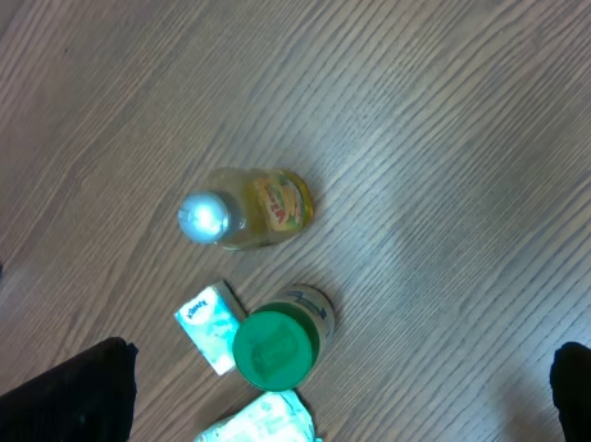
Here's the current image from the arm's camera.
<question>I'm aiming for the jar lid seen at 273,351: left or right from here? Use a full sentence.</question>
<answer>To line up with the jar lid seen at 273,351, the gripper must shift left.</answer>
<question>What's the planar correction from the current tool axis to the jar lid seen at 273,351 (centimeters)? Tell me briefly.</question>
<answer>It's 6.4 centimeters left and 16.5 centimeters down.</answer>
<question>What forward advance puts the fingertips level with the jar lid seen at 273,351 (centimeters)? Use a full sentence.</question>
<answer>The gripper's remaining advance to be level with the jar lid seen at 273,351 is 17.7 centimeters.</answer>
